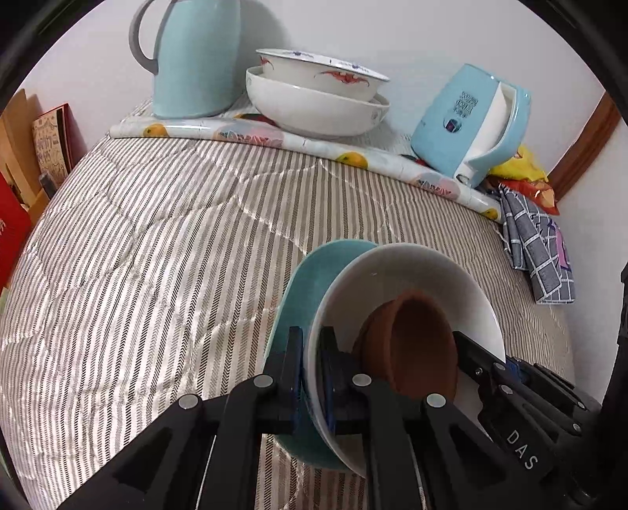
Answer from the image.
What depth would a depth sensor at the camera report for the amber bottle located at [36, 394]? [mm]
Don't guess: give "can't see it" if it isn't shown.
can't see it
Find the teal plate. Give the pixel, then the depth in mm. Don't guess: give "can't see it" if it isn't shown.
[309, 274], 132 mm
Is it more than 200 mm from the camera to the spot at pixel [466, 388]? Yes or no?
No.
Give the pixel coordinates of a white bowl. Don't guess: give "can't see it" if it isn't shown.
[412, 270]
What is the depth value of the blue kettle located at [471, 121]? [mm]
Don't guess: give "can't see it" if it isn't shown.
I'd say 234 mm.
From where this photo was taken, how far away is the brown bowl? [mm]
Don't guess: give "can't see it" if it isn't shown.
It's roughly 126 mm from the lens.
